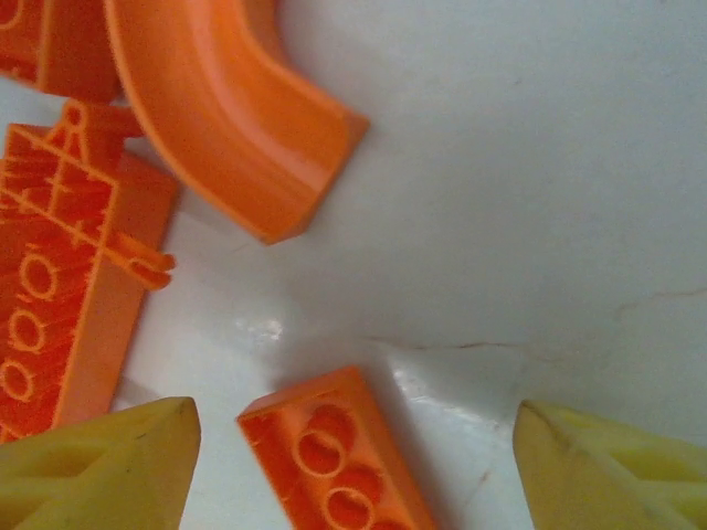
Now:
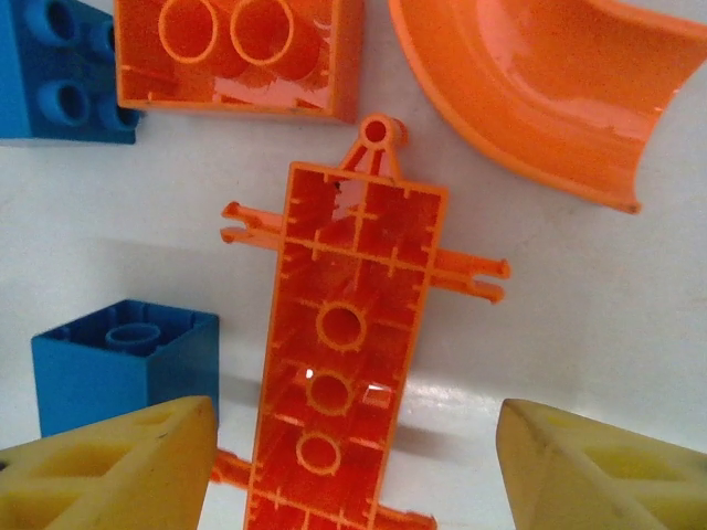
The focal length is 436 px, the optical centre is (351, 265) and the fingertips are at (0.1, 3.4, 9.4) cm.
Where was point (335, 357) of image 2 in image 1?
[33, 302]
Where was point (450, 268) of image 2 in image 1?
[119, 250]
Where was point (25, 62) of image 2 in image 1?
out of view
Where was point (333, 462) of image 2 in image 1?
[26, 391]
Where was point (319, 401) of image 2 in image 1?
[19, 336]
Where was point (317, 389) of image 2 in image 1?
[18, 326]
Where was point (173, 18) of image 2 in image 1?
out of view
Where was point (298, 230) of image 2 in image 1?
[12, 184]
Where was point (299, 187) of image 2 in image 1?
[15, 147]
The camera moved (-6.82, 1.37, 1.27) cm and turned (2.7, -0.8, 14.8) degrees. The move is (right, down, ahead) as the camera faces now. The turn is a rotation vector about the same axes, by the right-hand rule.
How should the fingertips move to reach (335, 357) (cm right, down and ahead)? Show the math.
Match in image 1: (33, 302)
Lens distortion: small
Corrected for the turn = (33, 302) rotated by (-2.7, 0.8, -14.8) degrees = (62, 402)
Disparity in x = 62 − 335 = -273 px
Pixels from centre = 62 − 351 = -289 px
Depth = (focal length × move right − pixels from centre × move ahead) / disparity = (436 × (-6.82) − (-289) × 1.27) / (-273) = (-2973.52 − (-367.03)) / (-273) = -2606.49 / (-273) = 9.5 cm
Right of the camera = (x − centre x) × depth / focal length = (335 − 351) × 9.5 / 436 = -0.3 cm
Down from the camera = (y − centre y) × depth / focal length = (357 − 265) × 9.5 / 436 = 2.0 cm
Offset = (right, down, depth) − fingertips = (-0.3, 2.0, 9.5) − (0.1, 3.4, 9.4) = (-0.4, -1.4, 0.1) cm
Would closing now pinch that exact spot? maybe
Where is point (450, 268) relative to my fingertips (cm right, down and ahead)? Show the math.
Match in image 1: (119, 250)
Lens distortion: small
Corrected for the turn = (119, 250) rotated by (-2.7, 0.8, -14.8) degrees = (133, 329)
Disparity in x = 133 − 450 = -317 px
Pixels from centre = 133 − 351 = -218 px
Depth = (focal length × move right − pixels from centre × move ahead) / disparity = (436 × (-6.82) − (-218) × 1.27) / (-317) = (-2973.52 − (-276.86)) / (-317) = -2696.66 / (-317) = 8.5 cm
Right of the camera = (x − centre x) × depth / focal length = (450 − 351) × 8.5 / 436 = 1.9 cm
Down from the camera = (y − centre y) × depth / focal length = (268 − 265) × 8.5 / 436 = 0.1 cm
Offset = (right, down, depth) − fingertips = (1.9, 0.1, 8.5) − (0.1, 3.4, 9.4) = (1.8, -3.3, -0.9) cm
Would closing now pinch that exact spot? no
